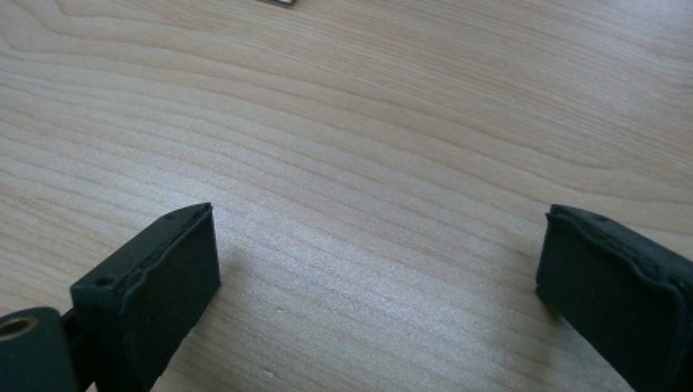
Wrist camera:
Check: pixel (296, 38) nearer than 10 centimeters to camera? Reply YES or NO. NO
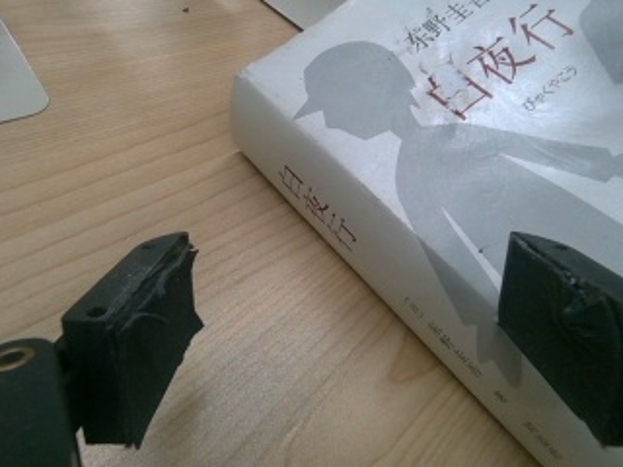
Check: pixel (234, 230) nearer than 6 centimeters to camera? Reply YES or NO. NO
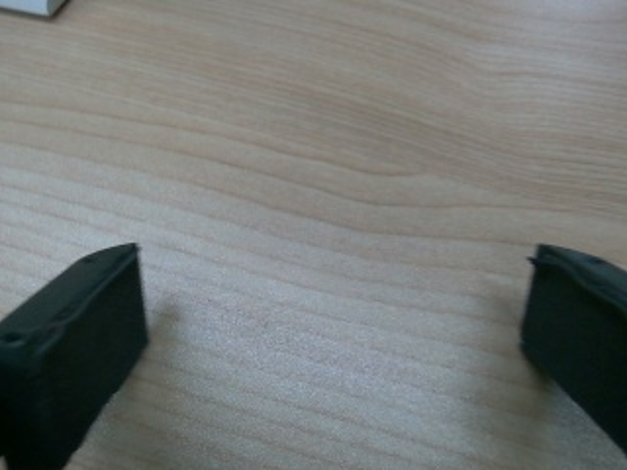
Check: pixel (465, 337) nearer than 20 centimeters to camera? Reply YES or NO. YES
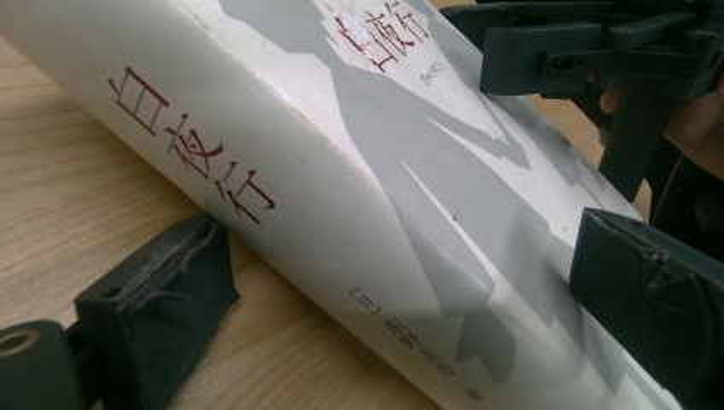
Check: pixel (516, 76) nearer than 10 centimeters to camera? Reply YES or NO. NO
